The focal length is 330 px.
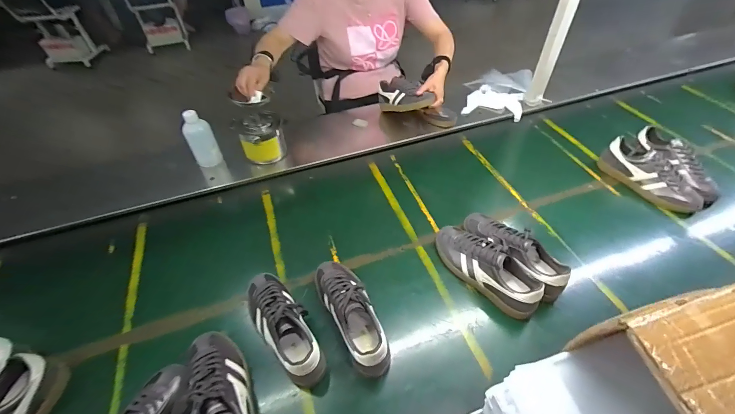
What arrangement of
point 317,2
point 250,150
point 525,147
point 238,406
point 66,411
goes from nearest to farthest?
point 238,406
point 66,411
point 250,150
point 317,2
point 525,147

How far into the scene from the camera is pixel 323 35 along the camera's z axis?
1.163 metres

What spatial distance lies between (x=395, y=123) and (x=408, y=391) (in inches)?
36.26

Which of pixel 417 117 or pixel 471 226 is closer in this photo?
pixel 471 226

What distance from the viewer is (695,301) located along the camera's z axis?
403 millimetres

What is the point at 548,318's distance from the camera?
73.5cm

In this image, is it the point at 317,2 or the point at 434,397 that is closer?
the point at 434,397

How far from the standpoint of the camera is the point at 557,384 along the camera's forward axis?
500 mm

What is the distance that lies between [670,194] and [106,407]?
1.435 meters

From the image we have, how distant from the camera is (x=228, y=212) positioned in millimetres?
1028

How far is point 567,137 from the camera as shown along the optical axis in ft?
3.813

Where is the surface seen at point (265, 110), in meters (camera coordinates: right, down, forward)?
(-0.294, -0.278, 0.951)

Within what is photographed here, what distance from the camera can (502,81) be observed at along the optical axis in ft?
4.347

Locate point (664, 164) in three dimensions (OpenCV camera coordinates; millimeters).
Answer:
(831, -120, 921)

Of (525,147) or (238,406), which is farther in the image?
(525,147)

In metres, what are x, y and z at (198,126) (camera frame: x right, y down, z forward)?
(-0.466, -0.222, 0.906)

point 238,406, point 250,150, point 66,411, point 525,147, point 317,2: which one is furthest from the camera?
point 525,147

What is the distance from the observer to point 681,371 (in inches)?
14.25

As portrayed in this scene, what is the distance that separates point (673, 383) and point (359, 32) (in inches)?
45.94

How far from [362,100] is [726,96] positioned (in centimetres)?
161.7

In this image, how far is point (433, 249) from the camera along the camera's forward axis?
2.740ft

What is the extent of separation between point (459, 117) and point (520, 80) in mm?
326

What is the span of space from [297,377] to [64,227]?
0.780 m
